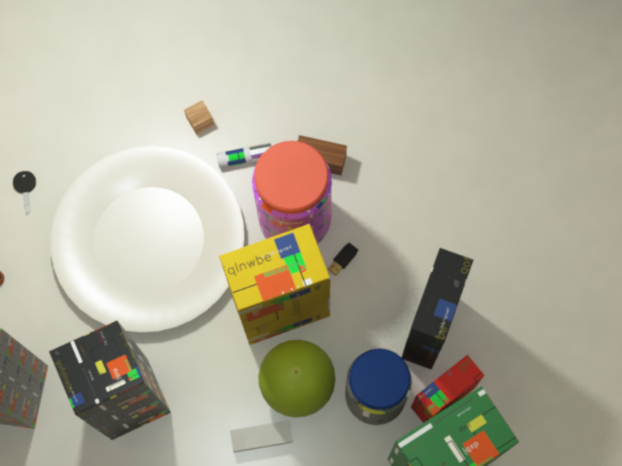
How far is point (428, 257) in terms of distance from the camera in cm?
135.8

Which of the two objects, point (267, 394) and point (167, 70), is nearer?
point (267, 394)

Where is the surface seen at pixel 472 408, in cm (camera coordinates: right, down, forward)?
(15.5, 16.9, 113.8)

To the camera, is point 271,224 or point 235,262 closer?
point 235,262

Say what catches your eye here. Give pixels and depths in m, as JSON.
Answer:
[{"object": "box", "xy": [278, 283], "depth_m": 1.171}]

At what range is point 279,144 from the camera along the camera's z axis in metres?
1.24

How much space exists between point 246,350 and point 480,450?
31.9 centimetres

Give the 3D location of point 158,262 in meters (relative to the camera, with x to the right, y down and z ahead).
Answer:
(-0.175, 0.034, 1.356)

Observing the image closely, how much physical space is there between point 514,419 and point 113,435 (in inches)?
17.25

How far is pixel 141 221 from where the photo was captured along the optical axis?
4.496 ft

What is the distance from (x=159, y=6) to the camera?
145.4 centimetres

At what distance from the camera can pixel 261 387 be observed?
1.26m

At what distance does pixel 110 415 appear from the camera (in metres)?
1.18

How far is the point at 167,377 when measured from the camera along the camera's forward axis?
132.2 cm

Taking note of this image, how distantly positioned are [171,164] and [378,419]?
1.266 feet

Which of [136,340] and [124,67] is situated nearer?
[136,340]

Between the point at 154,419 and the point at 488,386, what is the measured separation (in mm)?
371

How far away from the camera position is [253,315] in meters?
1.21
